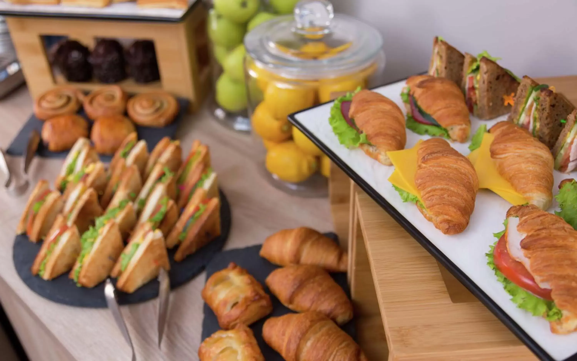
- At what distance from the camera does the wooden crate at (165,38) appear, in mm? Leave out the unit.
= 1234
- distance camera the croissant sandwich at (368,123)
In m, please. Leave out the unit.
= 0.863
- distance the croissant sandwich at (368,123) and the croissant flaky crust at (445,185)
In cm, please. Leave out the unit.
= 13.8
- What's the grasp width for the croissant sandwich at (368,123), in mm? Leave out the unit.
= 70
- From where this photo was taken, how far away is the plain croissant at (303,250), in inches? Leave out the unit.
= 37.8
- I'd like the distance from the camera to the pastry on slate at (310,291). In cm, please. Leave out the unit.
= 89.9
